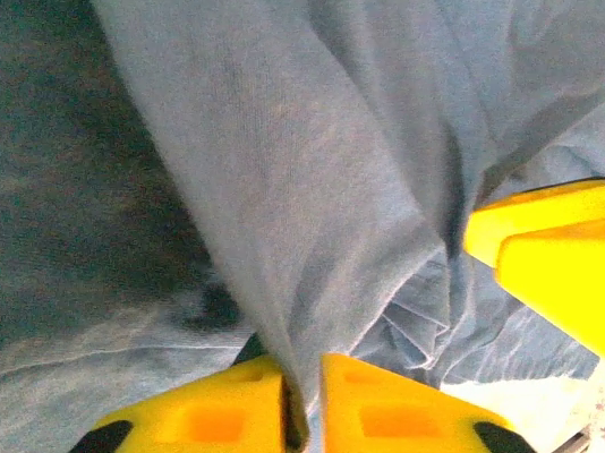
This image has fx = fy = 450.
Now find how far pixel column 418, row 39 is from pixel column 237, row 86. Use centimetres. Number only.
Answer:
7.3
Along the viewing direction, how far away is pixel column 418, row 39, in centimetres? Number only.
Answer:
14.4
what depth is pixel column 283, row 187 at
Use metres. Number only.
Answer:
0.121
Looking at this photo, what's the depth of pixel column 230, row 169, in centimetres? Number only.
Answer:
10.9
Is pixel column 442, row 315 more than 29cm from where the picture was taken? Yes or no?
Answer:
no
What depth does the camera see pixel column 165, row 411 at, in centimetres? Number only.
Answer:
6.8
